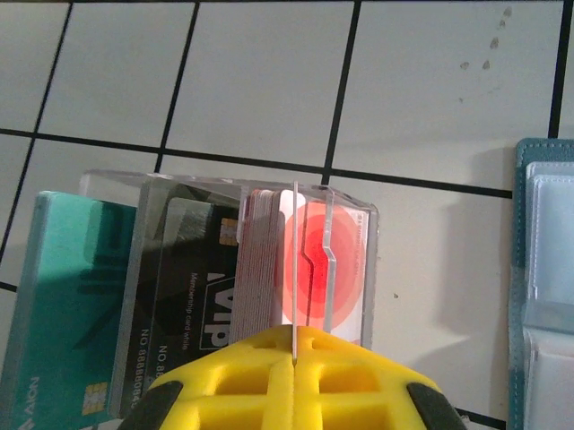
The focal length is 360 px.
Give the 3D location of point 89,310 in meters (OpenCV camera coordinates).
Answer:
(-0.074, 0.035, 0.133)

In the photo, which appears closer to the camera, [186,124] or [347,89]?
[347,89]

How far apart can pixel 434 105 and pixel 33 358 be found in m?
0.20

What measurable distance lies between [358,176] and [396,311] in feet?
0.22

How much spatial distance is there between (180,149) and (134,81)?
60mm

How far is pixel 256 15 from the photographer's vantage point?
8.21 inches

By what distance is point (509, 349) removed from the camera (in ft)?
0.49

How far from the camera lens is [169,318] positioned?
5.16 inches

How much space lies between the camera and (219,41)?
0.696ft

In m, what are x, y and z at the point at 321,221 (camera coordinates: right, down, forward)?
(0.014, 0.002, 0.141)

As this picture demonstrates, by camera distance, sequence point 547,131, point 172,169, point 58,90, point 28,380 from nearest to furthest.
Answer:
1. point 28,380
2. point 547,131
3. point 172,169
4. point 58,90

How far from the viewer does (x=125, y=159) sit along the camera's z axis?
0.22m

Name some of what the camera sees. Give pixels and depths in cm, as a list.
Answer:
- whitish-pink card (345, 260): 15.0 cm

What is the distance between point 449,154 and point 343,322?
9.5cm

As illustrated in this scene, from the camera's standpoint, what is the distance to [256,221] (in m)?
0.13

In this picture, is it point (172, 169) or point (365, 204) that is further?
point (172, 169)

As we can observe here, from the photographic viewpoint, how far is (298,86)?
0.20 metres

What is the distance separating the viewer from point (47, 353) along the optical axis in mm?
122
